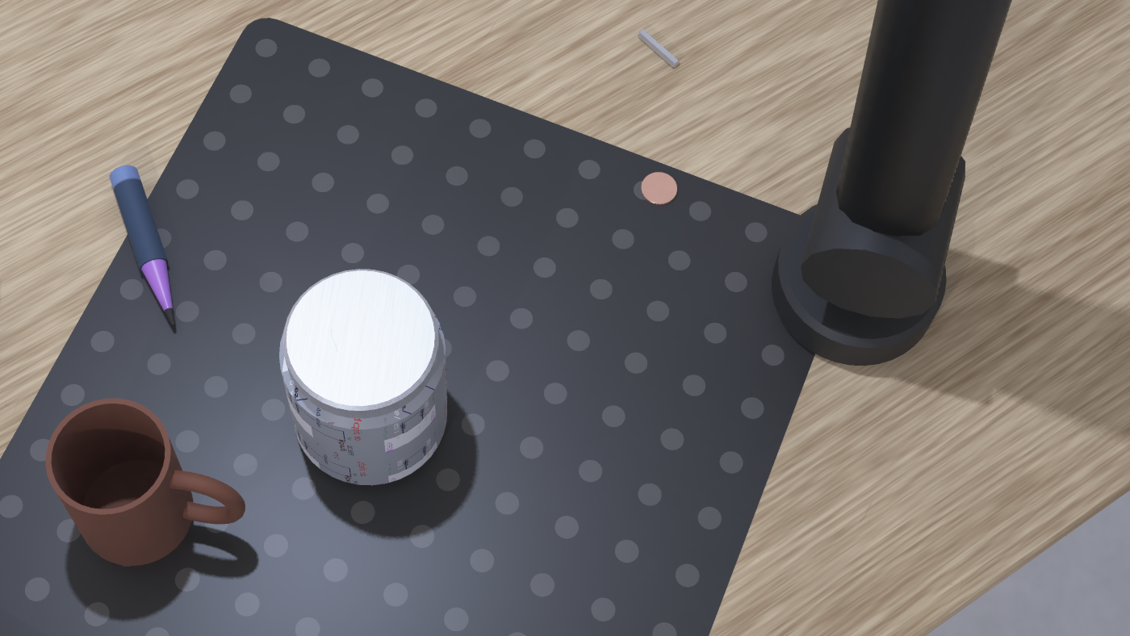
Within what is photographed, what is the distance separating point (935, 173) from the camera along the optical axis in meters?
0.961

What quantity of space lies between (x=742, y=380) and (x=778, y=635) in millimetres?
156

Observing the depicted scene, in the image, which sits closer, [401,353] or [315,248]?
[401,353]

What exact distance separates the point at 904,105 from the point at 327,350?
12.80 inches

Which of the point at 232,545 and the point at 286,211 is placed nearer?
the point at 232,545

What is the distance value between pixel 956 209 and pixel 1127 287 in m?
0.169

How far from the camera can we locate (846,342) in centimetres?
110.1

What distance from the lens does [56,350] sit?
43.72 inches

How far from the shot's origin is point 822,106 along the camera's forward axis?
120.4cm

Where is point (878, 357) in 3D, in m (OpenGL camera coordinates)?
(0.186, -0.023, -1.117)

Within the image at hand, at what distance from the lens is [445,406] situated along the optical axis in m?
1.073

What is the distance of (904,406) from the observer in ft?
3.679

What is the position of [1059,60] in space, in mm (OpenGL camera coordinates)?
(323, 168, -1227)

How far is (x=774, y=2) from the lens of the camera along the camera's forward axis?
48.63 inches

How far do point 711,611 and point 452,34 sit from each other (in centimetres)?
41.0

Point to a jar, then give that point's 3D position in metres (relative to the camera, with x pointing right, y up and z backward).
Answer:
(365, 376), at (-0.105, -0.031, -0.988)

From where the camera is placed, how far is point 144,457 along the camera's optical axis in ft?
3.530
